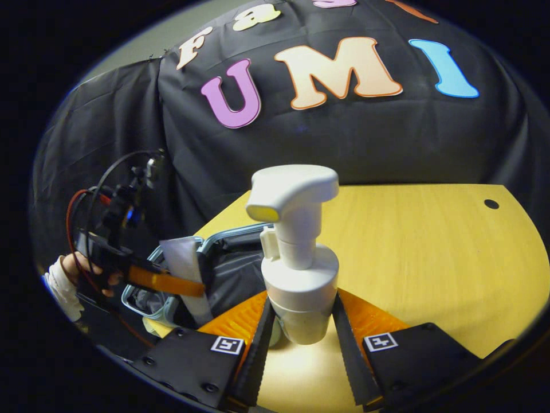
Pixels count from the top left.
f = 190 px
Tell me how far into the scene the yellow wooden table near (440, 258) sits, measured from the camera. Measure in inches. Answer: 9.8 inches
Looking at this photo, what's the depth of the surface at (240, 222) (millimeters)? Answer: 673 millimeters
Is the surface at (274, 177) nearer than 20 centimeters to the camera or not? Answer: Yes
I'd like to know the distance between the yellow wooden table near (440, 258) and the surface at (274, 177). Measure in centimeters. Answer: 40.1 centimeters
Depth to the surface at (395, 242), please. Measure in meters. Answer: 0.346 meters
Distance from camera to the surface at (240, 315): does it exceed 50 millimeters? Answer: Yes
